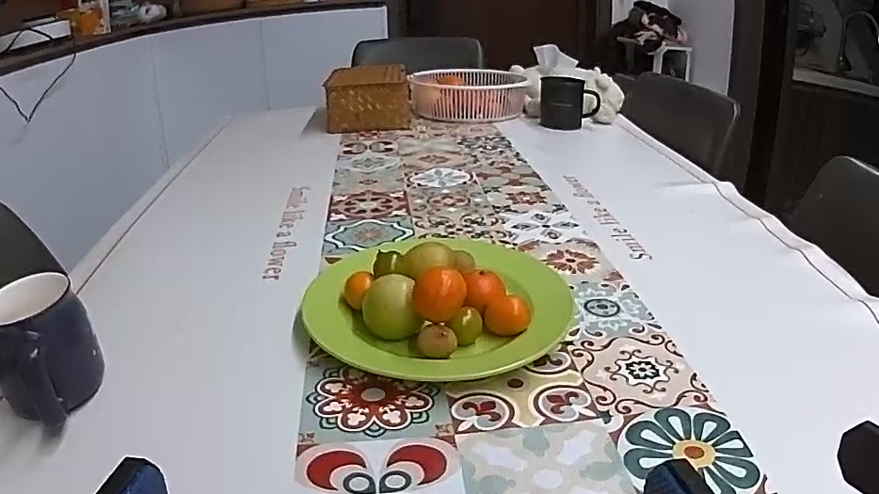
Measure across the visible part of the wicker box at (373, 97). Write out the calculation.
Real size: about 15.3 cm
Edge pixels: (327, 100), (409, 95)
Size in the image = sqrt((409 - 327)^2 + (100 - 95)^2) = 82 px
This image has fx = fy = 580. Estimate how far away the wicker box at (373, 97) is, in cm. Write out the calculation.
Distance from the camera = focal length * real size / size in the image = 580 * 15.3 / 82 = 108.2 cm
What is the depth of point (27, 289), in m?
0.382
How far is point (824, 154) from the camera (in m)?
1.885
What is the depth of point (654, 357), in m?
0.416
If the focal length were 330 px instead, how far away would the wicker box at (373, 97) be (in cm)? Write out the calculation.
Distance from the camera = focal length * real size / size in the image = 330 * 15.3 / 82 = 61.6 cm
